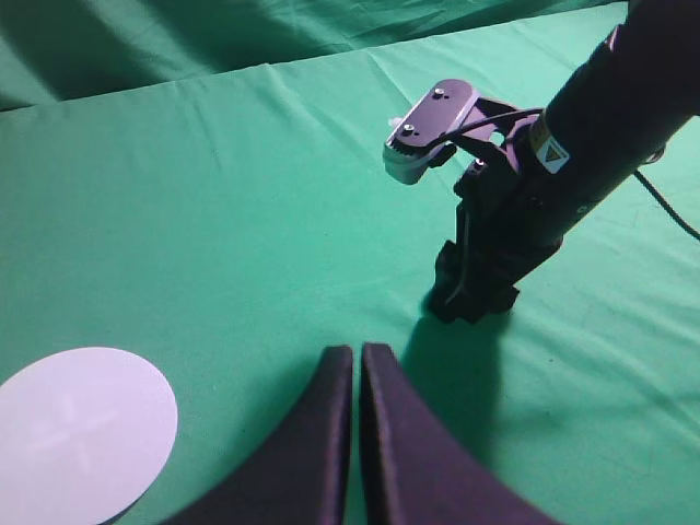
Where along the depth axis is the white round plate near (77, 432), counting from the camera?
337 mm
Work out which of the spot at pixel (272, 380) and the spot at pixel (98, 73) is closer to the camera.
the spot at pixel (272, 380)
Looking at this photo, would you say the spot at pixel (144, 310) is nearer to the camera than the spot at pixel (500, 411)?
no
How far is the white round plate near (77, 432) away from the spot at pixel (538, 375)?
303 mm
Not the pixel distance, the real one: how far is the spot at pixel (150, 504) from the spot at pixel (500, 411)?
222 mm
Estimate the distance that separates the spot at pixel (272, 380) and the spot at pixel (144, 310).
119 mm
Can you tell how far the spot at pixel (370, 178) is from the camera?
522 mm
